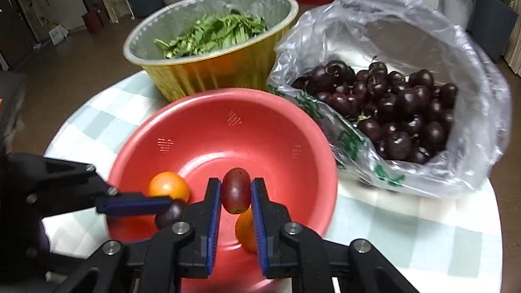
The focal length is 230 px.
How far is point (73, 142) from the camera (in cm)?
31.6
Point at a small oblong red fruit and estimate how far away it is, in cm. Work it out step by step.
Position in the image: (237, 180)
Endpoints: (236, 168), (236, 214)
Size in the image = 214 − 168 = 46 px
Real size ≈ 2.6 cm
Distance = focal length × real size ÷ size in the image = 230 × 2.6 ÷ 46 = 13.0 cm
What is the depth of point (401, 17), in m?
0.162
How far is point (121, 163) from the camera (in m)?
0.197
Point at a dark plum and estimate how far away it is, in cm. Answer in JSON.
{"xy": [369, 128], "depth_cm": 18.9}
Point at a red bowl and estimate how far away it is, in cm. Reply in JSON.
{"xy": [206, 134], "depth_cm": 25.0}
